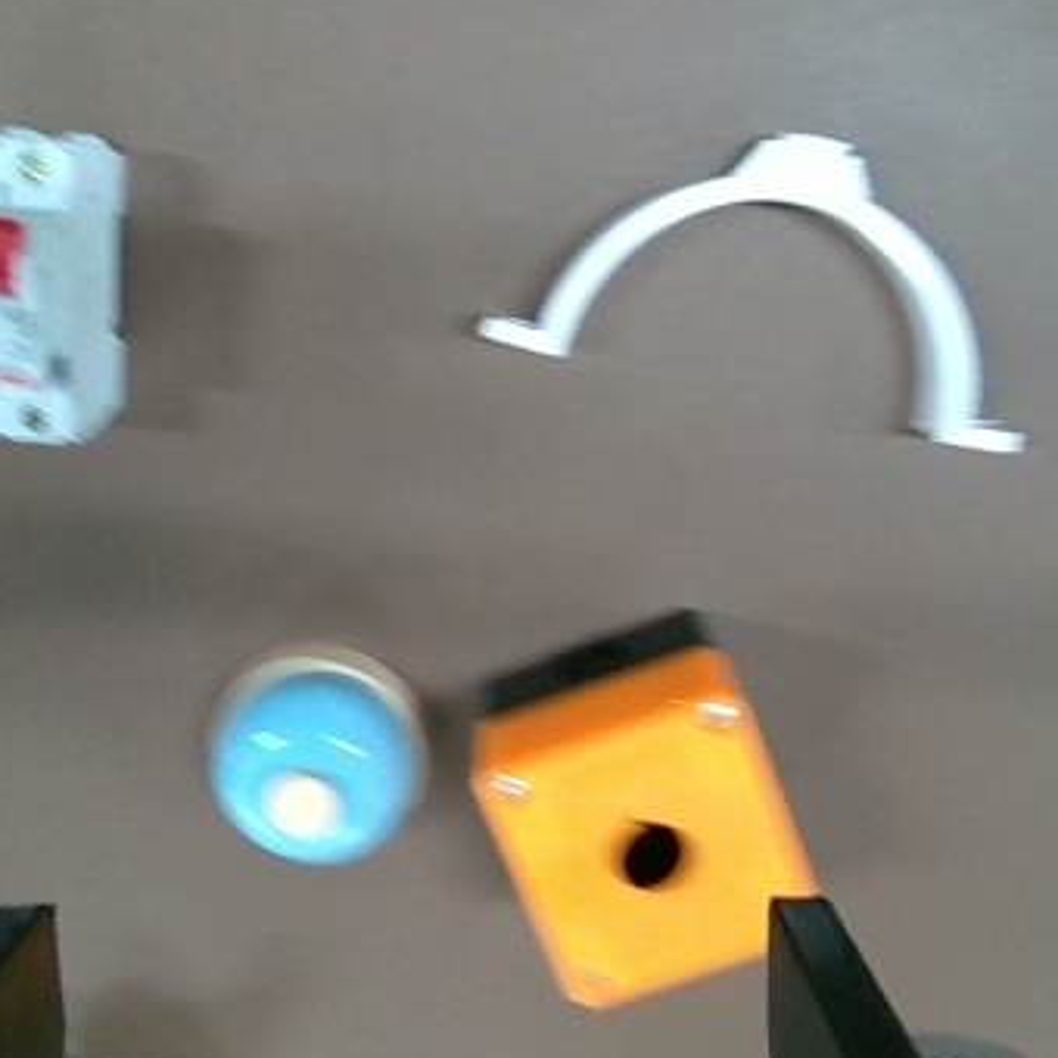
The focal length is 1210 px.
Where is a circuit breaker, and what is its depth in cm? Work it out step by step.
Location: (4, 259)
Opposite edges: (3, 129), (3, 437)
Size in the image = 437 - 129 = 308 px
Physical size ~ 7.7 cm
Depth = focal length * physical size / size in the image = 1210 * 7.7 / 308 = 30.2 cm
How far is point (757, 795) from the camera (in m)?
0.318
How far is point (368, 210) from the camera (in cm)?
34.1
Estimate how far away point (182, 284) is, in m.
0.348
